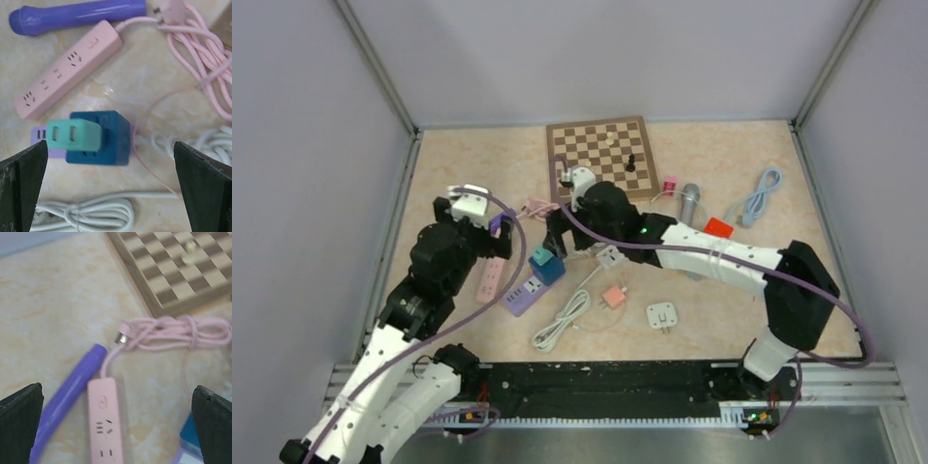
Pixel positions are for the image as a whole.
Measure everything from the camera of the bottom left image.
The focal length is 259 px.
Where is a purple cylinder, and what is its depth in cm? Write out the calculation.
Position in the image: (68, 391)
Edges: (50, 400), (68, 411)
Apparent span = √((68 - 50)² + (411 - 400)²) = 21 px
Real span ≈ 3.2 cm
Distance = focal length · real span / apparent span = 259 · 3.2 / 21 = 39.5 cm
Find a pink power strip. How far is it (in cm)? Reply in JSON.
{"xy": [106, 442], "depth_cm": 35.2}
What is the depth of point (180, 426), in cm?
37.6
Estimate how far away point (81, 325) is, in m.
0.477
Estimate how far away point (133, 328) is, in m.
0.404
